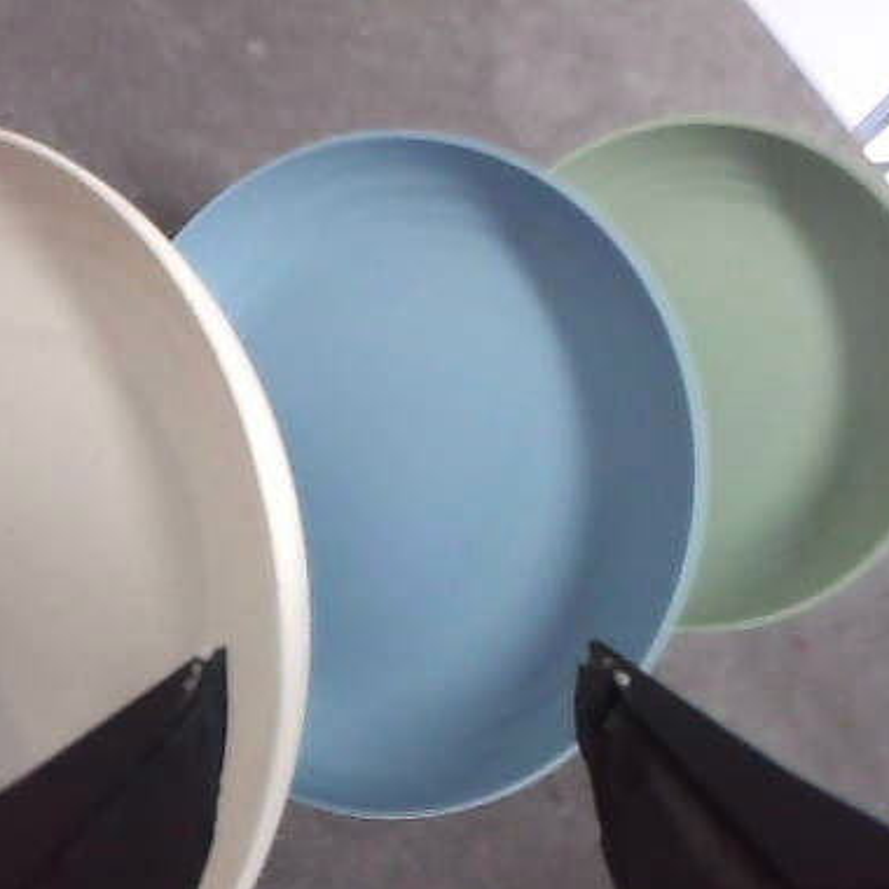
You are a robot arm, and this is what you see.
[INFO] the light blue plate at (464,349) sideways correction: 1.8 cm to the right.
[INFO] gripper advance to level with the light blue plate at (464,349): 20.9 cm.
